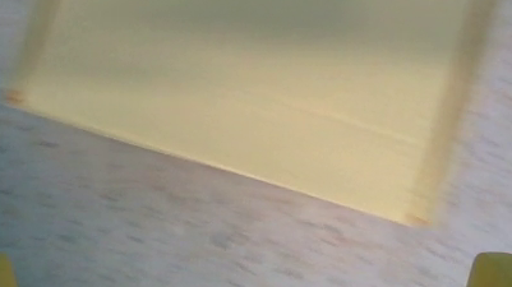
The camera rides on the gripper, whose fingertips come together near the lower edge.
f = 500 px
Estimate the gripper-frame move that brings the fingertips to the cream paper box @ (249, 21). In cm, please. A rough figure will do.
Answer: right 0 cm, then up 2 cm, then forward 9 cm
